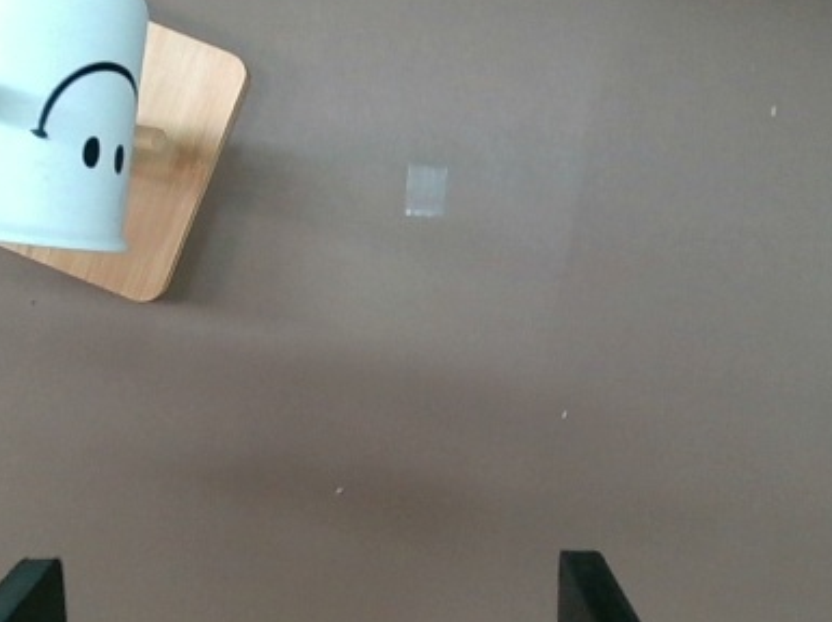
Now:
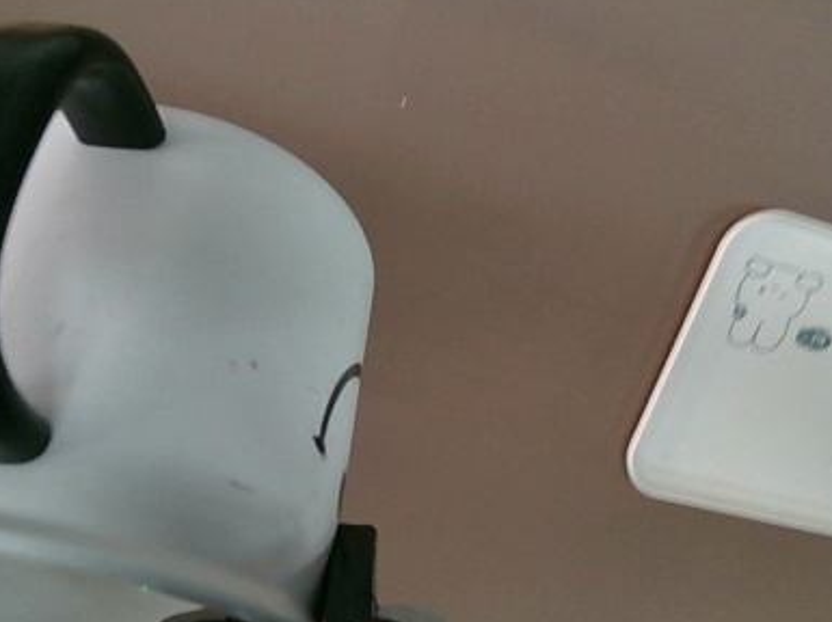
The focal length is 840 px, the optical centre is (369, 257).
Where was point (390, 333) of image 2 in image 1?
out of view
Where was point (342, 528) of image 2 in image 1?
on the gripper
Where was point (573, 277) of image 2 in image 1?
[772, 565]
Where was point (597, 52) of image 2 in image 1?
[745, 338]
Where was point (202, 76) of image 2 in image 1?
[373, 418]
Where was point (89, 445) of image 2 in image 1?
out of view
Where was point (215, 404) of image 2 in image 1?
out of view
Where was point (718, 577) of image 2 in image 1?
out of view
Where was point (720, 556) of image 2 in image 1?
out of view
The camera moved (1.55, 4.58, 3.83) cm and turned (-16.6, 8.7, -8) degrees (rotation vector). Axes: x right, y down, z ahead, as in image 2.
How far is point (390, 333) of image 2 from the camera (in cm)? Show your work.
Same point in image 1: out of view, so can't triangulate
Depth ≈ 54.4 cm
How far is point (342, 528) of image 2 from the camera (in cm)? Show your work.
Same point in image 1: it moves with the camera, so can't triangulate
Depth ≈ 15.9 cm
